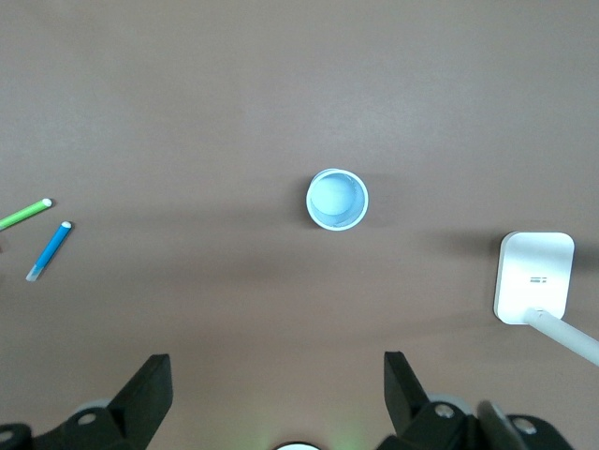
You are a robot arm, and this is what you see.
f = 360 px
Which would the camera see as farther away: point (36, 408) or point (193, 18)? I'd go with point (36, 408).
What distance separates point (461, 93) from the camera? Close to 23.3 in.
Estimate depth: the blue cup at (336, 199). Roughly 24.4 in.
